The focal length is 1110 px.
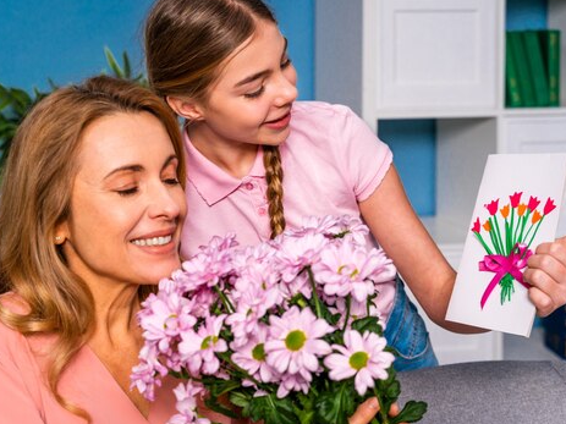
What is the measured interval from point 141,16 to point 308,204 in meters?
1.87

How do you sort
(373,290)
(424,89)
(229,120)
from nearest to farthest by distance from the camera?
(373,290)
(229,120)
(424,89)

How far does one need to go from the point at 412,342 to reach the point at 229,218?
1.65 feet

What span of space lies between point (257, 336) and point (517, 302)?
54cm

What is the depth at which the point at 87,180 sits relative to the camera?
5.59 feet

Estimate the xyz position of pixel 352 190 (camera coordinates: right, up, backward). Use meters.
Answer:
(0.13, 0.04, -2.14)

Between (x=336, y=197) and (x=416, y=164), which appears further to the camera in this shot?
(x=416, y=164)

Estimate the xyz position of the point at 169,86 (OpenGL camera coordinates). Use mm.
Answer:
(-210, 233, -2045)

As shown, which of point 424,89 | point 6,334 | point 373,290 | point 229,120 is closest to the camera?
point 373,290

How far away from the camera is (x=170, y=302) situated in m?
1.30

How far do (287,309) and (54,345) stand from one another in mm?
523

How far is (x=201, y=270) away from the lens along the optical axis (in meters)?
1.30

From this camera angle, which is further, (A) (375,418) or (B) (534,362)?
(B) (534,362)

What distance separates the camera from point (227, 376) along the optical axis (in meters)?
1.31

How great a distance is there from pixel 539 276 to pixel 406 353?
0.78m

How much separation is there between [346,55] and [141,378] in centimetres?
246

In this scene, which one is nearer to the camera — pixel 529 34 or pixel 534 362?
pixel 534 362

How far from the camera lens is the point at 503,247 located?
5.49ft

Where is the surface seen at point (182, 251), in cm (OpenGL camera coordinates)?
(-19, -8, -214)

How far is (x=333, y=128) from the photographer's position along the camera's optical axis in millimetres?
2164

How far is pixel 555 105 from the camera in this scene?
3.86m

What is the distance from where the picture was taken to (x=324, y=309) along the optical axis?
132 centimetres

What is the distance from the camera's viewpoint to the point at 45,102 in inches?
69.5
